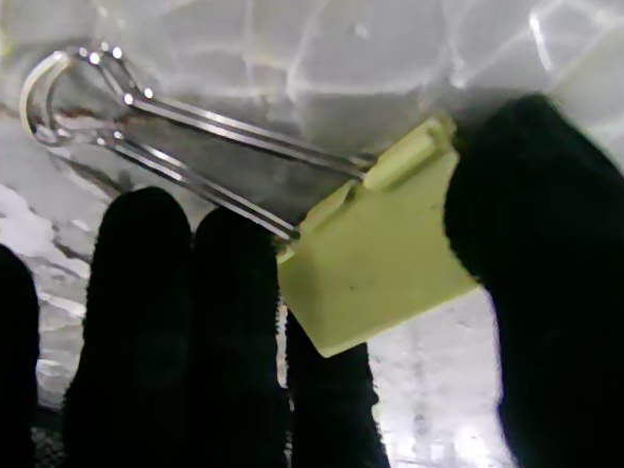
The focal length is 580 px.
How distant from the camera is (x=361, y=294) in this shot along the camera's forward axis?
0.115 meters

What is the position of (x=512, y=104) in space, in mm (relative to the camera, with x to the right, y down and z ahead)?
(28, -18, 91)

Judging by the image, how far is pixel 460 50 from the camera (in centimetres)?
8.6

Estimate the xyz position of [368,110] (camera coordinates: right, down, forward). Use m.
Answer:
(0.008, -0.019, 0.095)

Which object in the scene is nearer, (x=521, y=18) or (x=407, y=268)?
(x=521, y=18)

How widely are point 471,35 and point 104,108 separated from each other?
0.178 feet

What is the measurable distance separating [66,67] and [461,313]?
0.121m

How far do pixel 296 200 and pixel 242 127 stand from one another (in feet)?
0.079

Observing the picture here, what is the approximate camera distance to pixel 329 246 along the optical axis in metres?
0.114

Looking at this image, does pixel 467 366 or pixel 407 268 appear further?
pixel 467 366

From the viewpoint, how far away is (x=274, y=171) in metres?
0.106

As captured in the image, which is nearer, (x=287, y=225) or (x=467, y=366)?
(x=287, y=225)

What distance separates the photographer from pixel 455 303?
0.158m

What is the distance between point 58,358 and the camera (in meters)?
0.186

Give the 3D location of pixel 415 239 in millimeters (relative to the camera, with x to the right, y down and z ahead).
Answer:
(18, 1, 106)

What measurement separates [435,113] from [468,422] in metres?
0.208

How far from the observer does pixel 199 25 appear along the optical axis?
7.8cm

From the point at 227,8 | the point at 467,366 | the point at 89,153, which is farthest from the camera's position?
the point at 467,366

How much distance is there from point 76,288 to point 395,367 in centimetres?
11.2

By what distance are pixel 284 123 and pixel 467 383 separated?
0.157 metres

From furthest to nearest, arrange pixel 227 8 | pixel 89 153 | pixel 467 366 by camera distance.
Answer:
pixel 467 366
pixel 89 153
pixel 227 8

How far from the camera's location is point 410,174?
0.102 metres

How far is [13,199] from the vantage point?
0.355ft
